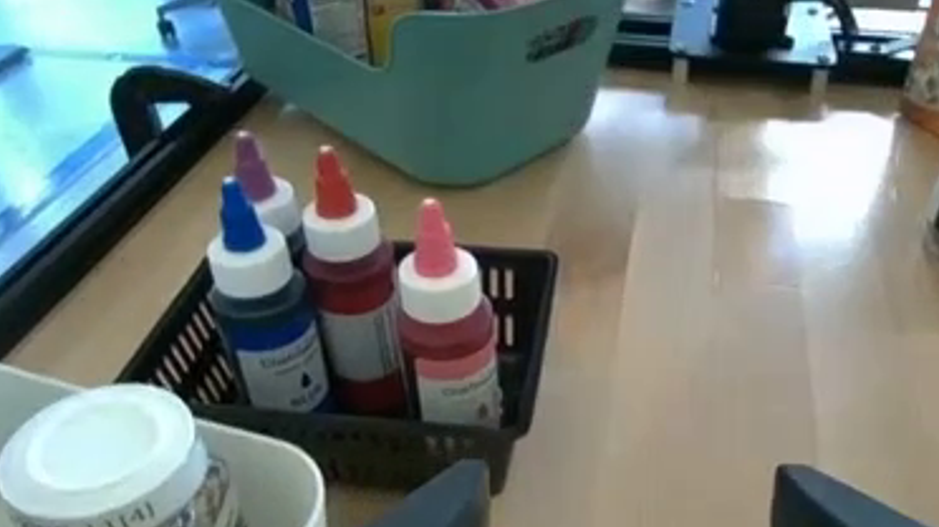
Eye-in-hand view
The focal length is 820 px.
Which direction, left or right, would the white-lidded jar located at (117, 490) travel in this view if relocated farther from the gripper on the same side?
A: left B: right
A: left
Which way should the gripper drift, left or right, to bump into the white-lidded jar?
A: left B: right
A: left
